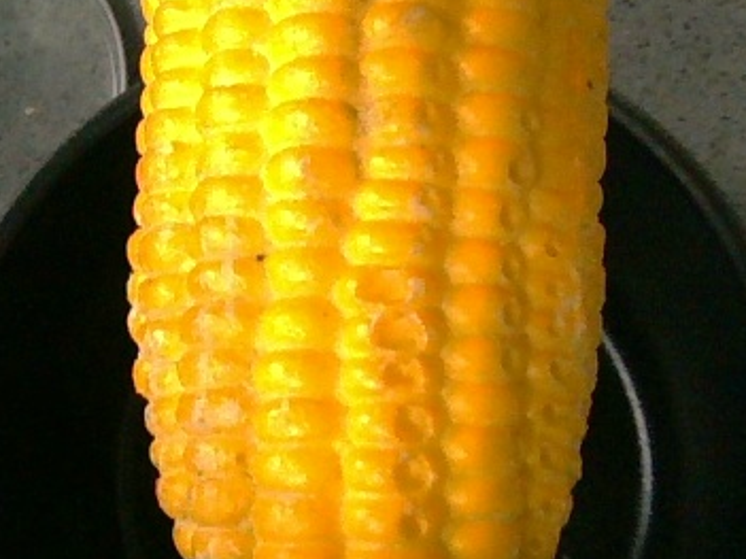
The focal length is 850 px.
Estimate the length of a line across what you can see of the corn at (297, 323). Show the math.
True size ≈ 4.5 cm
Endpoints: (127, 321), (599, 327)
Apparent size = √((599 - 127)² + (327 - 321)²) = 472 px
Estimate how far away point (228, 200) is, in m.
0.074
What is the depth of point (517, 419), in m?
0.071
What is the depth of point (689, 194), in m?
0.157
